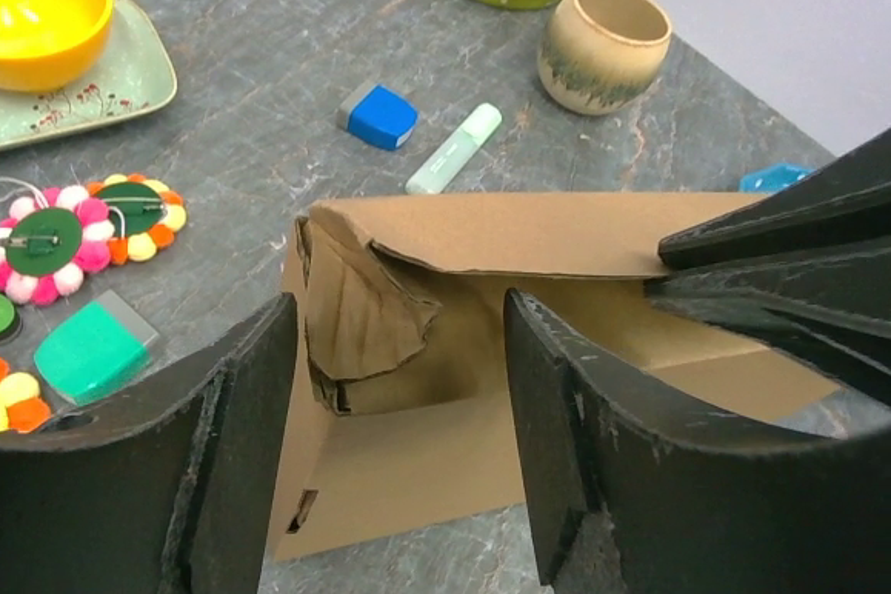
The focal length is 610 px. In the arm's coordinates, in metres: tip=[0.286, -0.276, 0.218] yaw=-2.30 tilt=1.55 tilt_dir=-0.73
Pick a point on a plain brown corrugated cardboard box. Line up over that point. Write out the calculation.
Plain brown corrugated cardboard box: pixel (400, 431)
Spot straight below the gripper: (400, 307)
Gap right in the picture ≈ 0.006 m
Gap up in the picture ≈ -0.020 m
Picture right, in the arm's axes = (cos(yaw), sin(yaw)) = (cos(-2.30), sin(-2.30)) = (-0.666, -0.746)
Picture up, in the arm's axes = (-sin(yaw), cos(yaw)) = (0.746, -0.666)
Move = gap right · picture right + gap up · picture up = 0.006 · (-0.666, -0.746) + (-0.020) · (0.746, -0.666) = (-0.019, 0.009) m
Goal = tip + move = (0.286, -0.276) + (-0.019, 0.009) = (0.267, -0.267) m
Length of the move = √((-0.019)² + 0.009²) = 0.021 m
Lined up to begin with (within 0.02 m)? 0.021 ≥ 0.02, so no
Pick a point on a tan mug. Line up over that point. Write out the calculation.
Tan mug: pixel (608, 34)
Spot straight below the gripper: (400, 307)
Gap right in the picture ≈ 0.179 m
Gap up in the picture ≈ 0.328 m
Picture right, in the arm's axes = (cos(yaw), sin(yaw)) = (cos(-2.30), sin(-2.30)) = (-0.666, -0.746)
Picture up, in the arm's axes = (-sin(yaw), cos(yaw)) = (0.746, -0.666)
Move = gap right · picture right + gap up · picture up = 0.179 · (-0.666, -0.746) + 0.328 · (0.746, -0.666) = (0.125, -0.352) m
Goal = tip + move = (0.286, -0.276) + (0.125, -0.352) = (0.411, -0.628) m
Length of the move = √(0.125² + (-0.352)²) = 0.374 m
Lined up to begin with (within 0.02 m)? 0.374 ≥ 0.02, so no
